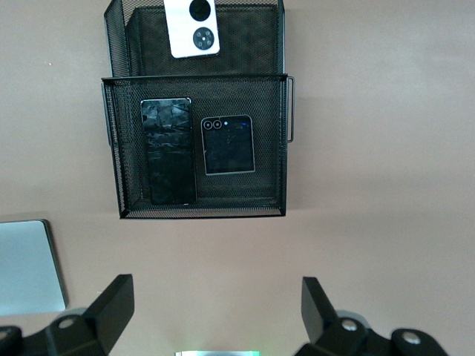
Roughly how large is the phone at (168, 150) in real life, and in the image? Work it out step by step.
Physical span: about 15.1 cm
Endpoints: (165, 99), (172, 203)
Apparent span = sqrt((172 - 165)^2 + (203 - 99)^2) = 104 px
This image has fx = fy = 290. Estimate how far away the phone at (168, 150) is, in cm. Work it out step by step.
Depth = focal length * physical span / apparent span = 290 * 15.1 / 104 = 42.1 cm
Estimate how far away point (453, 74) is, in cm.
52.0
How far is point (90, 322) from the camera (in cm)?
11.3
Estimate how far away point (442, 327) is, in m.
0.64
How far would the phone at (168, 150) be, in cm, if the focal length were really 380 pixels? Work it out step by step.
Depth = focal length * physical span / apparent span = 380 * 15.1 / 104 = 55.2 cm
